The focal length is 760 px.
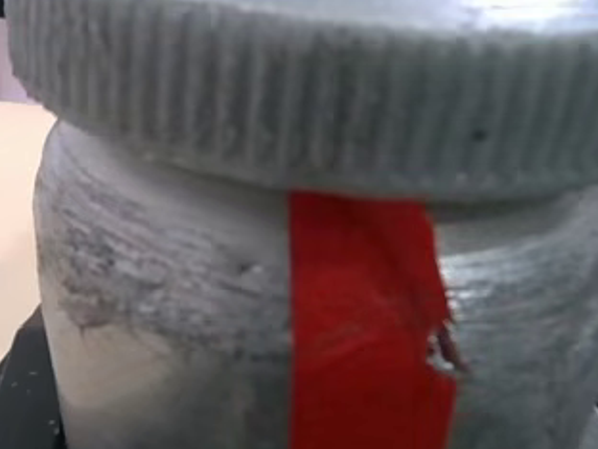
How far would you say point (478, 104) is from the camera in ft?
0.181

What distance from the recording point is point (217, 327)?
0.055 m

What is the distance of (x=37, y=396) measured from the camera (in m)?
0.065

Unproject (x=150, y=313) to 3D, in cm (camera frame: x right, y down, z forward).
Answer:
(-1.1, 0.7, 5.5)

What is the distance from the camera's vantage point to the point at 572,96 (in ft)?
0.186

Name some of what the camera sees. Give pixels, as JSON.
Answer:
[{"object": "red strip", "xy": [363, 430]}]

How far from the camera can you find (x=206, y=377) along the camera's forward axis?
0.055 meters

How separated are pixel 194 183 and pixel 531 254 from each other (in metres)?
0.027

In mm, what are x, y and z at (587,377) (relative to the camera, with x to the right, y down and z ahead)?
(23, 12, 62)

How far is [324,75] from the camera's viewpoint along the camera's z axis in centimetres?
5.3

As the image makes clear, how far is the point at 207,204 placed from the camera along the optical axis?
5.6 centimetres

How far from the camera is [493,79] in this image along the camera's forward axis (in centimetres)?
5.5
